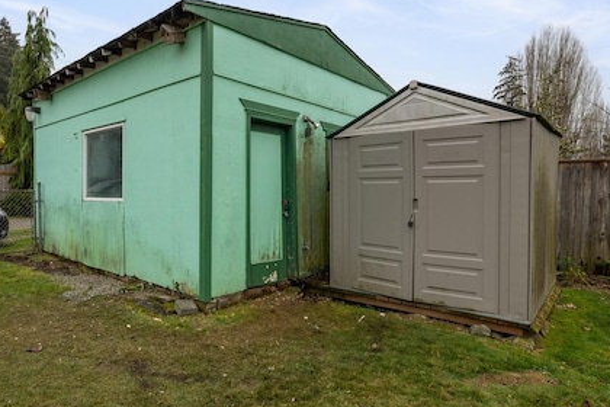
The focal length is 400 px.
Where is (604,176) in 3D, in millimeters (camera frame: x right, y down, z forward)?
(4306, -381, 6130)

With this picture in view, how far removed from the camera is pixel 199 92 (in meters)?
4.17

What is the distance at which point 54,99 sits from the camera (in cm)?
698

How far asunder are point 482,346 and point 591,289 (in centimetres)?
305

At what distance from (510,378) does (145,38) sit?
5.10 meters

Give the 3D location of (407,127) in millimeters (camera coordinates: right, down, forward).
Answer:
(1076, -813, 4364)

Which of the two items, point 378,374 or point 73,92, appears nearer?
point 378,374

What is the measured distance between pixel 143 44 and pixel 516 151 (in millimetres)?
4388

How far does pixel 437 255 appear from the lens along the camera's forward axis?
13.7 feet

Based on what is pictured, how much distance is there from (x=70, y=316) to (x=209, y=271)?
5.21 ft

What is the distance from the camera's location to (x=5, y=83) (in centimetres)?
2881

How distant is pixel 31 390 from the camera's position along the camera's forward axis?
8.29ft

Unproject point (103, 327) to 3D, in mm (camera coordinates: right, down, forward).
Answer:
(-1998, 1231, 3746)

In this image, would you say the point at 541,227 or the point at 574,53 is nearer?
the point at 541,227

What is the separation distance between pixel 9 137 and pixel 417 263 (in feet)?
68.0

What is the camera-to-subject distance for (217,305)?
13.9 ft

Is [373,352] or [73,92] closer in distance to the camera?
[373,352]

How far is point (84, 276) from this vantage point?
5745 mm

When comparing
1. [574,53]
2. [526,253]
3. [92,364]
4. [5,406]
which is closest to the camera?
[5,406]

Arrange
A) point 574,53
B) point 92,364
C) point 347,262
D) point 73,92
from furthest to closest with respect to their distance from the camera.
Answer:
1. point 574,53
2. point 73,92
3. point 347,262
4. point 92,364

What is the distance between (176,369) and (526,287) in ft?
10.2

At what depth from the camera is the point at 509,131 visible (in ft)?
12.6

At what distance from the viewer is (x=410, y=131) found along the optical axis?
4338 millimetres
